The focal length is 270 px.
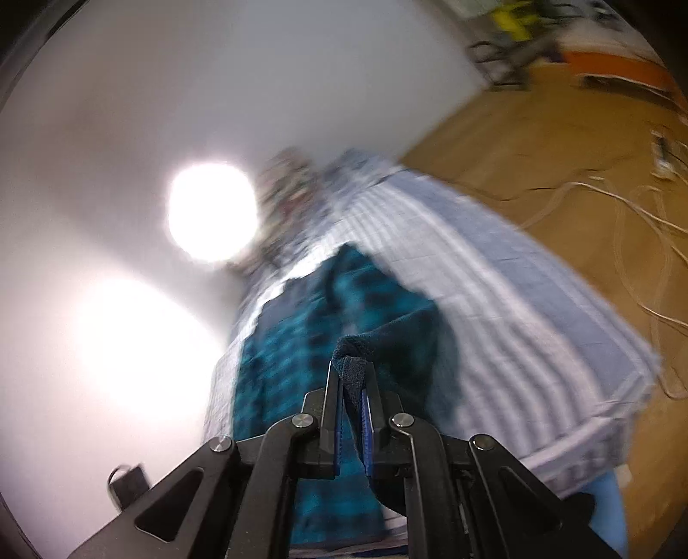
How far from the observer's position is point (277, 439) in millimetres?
72

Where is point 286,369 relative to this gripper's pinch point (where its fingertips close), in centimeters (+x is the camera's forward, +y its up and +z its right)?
(39.7, -11.7, -11.9)

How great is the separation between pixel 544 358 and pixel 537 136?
116.3 centimetres

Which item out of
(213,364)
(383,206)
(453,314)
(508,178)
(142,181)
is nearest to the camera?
(453,314)

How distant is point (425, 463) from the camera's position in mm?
60

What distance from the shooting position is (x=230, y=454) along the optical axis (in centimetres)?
6.4

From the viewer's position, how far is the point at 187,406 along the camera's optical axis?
2.569ft

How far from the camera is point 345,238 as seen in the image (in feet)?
2.31

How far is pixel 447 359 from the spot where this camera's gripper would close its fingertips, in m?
0.19

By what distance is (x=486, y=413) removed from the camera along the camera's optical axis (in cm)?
20.4

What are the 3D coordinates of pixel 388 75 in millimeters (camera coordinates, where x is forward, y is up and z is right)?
(1383, 1581, 323)

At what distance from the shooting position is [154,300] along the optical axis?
950 mm

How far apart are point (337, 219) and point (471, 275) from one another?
0.65 metres

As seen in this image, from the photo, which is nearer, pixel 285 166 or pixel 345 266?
pixel 345 266

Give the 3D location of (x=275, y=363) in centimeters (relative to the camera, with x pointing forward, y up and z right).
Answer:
(57.7, -15.7, -15.5)

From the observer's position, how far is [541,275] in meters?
0.23

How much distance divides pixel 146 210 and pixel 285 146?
3.392 feet

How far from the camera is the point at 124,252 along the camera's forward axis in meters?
0.93

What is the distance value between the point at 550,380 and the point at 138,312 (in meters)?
1.23

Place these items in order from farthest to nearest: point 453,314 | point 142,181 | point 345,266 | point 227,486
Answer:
point 142,181
point 345,266
point 453,314
point 227,486

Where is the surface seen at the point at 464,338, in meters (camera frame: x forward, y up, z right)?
(0.275, -0.049, 0.139)

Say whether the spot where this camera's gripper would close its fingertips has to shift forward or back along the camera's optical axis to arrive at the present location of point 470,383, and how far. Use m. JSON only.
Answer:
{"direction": "forward", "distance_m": 0.110}

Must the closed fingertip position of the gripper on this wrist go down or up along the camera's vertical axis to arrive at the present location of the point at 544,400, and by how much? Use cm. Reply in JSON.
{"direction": "down", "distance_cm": 5.5}

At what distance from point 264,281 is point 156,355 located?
0.59m

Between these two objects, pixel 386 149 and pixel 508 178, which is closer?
pixel 508 178

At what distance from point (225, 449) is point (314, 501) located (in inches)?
10.80

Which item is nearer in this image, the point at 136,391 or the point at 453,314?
the point at 453,314
